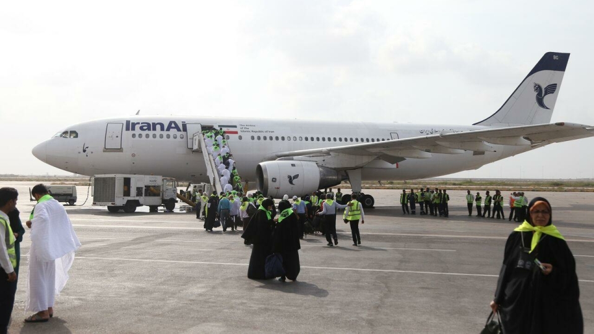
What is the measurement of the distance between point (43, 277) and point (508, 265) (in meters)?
5.11

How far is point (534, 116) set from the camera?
31.8 m

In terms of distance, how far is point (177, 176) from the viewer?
2680cm

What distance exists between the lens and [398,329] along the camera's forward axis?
20.0 ft

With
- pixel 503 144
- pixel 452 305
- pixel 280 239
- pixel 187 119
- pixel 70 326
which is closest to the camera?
pixel 70 326

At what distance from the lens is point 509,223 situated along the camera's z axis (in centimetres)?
2206

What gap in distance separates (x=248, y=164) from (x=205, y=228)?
1011cm

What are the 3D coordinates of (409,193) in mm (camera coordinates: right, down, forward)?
(5581, 1330, 27156)

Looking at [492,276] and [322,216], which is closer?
[492,276]

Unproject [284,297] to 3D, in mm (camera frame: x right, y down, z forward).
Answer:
(-180, 1853, 7816)

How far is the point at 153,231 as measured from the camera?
16281mm

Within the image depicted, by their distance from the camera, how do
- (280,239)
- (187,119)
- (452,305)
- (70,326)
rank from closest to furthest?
(70,326), (452,305), (280,239), (187,119)

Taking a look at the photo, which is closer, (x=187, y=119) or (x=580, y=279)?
(x=580, y=279)

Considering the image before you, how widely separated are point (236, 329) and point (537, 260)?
10.6ft

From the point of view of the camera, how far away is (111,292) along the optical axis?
7859 millimetres

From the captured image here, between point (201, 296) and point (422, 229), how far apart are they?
12192 mm

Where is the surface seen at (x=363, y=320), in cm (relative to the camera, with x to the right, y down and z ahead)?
(78, 181, 648)

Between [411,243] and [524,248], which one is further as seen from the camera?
[411,243]

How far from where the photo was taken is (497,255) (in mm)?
12219

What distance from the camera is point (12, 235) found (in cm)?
564

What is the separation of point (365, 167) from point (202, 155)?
26.3ft

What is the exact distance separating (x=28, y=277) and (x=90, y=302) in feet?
3.25

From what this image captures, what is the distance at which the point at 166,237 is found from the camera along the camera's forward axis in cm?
1472
